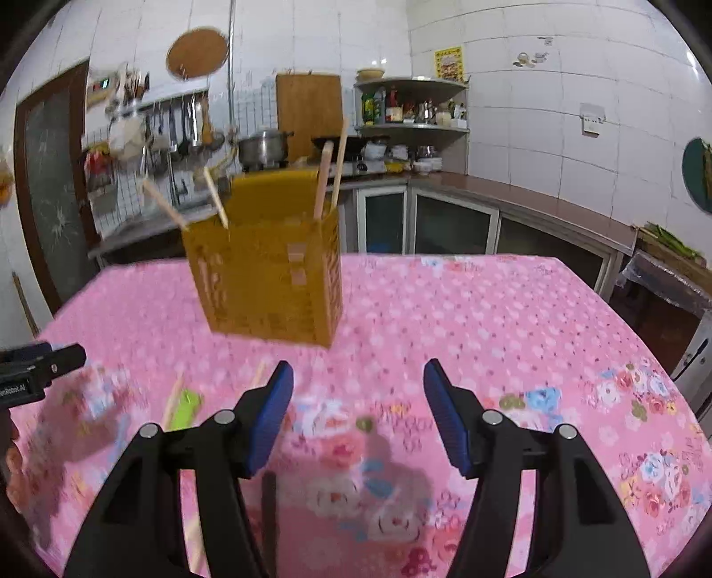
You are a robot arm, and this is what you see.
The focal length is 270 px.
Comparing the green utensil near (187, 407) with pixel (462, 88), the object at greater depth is pixel (462, 88).
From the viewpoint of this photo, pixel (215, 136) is 1167 mm away.
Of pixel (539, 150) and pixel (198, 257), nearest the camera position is pixel (198, 257).
